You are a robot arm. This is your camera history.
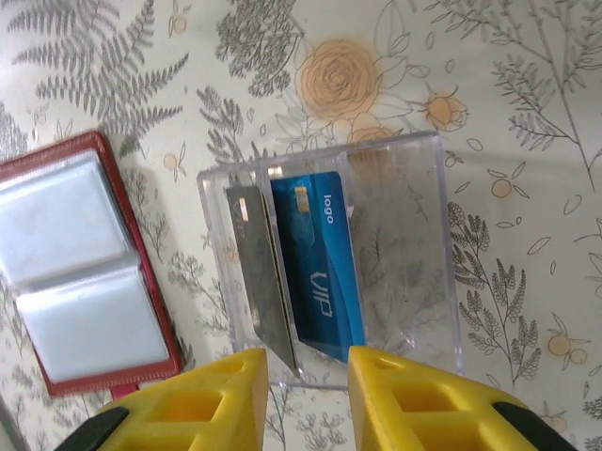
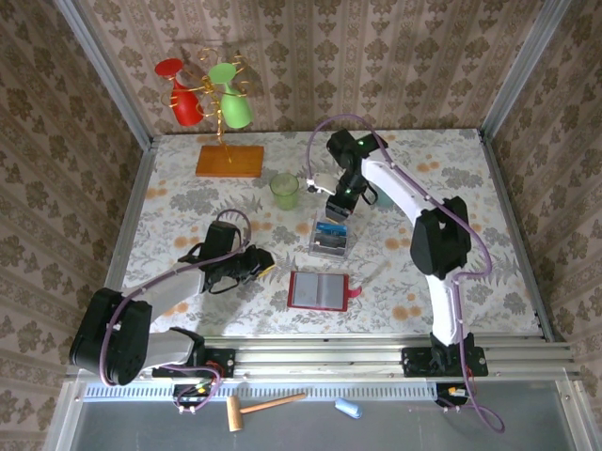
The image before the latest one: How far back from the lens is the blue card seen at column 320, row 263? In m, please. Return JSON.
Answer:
{"value_m": 0.152}
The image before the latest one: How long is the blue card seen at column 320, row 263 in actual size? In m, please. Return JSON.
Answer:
{"value_m": 0.085}
